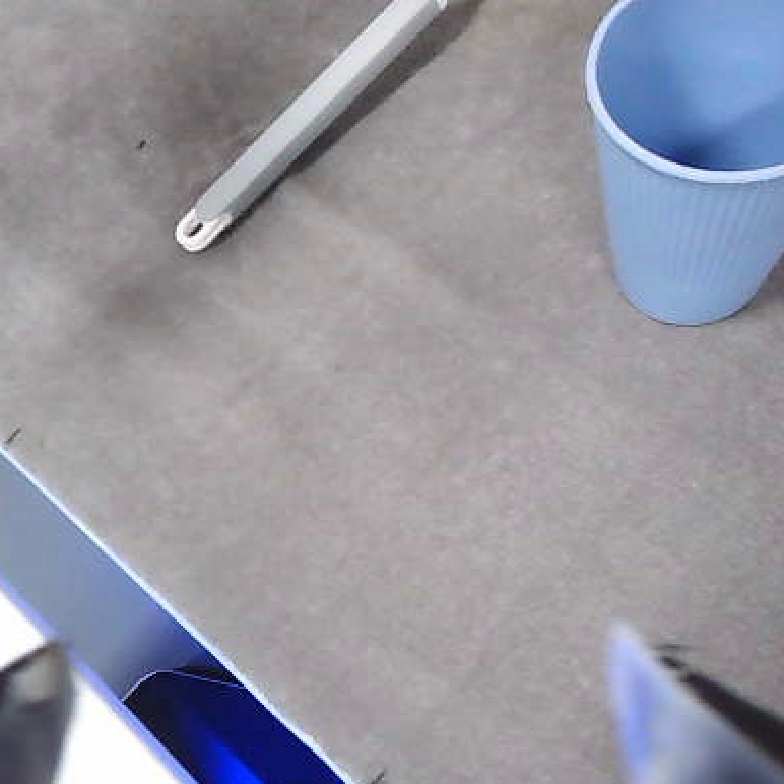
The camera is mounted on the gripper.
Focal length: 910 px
closest to end effector among the grey brush handle at x=265, y=153 and the cup at x=730, y=102	the cup
